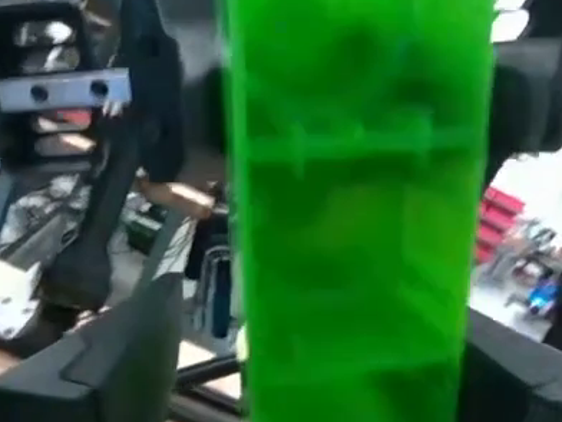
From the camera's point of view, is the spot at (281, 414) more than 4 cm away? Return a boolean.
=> True
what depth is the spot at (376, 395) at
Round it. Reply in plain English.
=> The depth of the spot at (376, 395) is 7 cm.
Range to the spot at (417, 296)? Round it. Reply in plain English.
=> From the viewpoint of this photo, the spot at (417, 296) is 7 cm away.
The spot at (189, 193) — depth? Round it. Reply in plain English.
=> From the viewpoint of this photo, the spot at (189, 193) is 156 cm away.
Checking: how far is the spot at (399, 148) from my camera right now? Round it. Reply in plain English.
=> The estimated depth of the spot at (399, 148) from the camera is 6 cm.
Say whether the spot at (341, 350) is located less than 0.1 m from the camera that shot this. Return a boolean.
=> True
